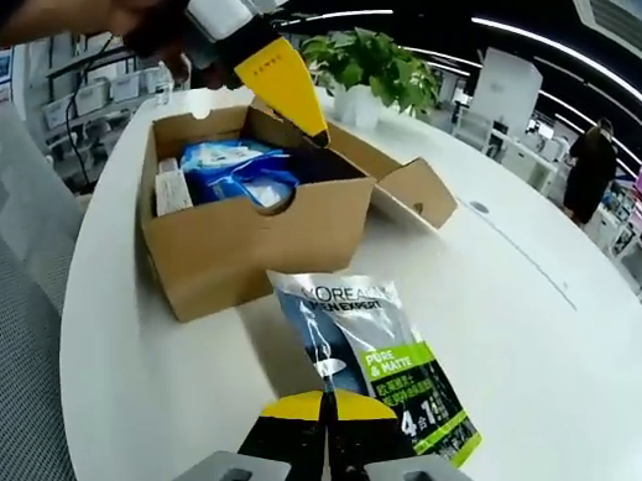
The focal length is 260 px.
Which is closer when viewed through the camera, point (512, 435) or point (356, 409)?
point (356, 409)

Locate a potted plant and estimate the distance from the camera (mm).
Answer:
(369, 64), 549 mm

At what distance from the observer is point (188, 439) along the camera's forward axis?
103mm

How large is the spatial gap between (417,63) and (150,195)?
2.288 feet

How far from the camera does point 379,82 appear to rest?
55.5 cm

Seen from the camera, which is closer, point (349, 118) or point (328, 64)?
point (328, 64)

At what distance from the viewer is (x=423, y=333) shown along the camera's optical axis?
0.625 ft

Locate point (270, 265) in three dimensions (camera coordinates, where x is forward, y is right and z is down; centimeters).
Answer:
(17.8, -3.5, 1.7)

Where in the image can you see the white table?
[559, 322]

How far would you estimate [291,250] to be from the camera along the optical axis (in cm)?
18.0

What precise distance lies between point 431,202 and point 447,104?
604.2 centimetres

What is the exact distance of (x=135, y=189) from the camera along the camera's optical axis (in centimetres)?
30.3

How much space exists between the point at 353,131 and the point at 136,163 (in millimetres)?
512

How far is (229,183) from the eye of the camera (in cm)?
22.0

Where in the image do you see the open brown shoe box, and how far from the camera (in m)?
(241, 238), 0.150 m

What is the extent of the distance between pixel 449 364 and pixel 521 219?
1.450 ft

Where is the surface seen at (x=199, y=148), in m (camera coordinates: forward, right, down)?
(0.342, -0.178, -0.139)

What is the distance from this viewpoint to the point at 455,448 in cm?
10.4

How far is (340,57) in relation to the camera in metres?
0.56

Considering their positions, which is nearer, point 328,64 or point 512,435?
point 512,435
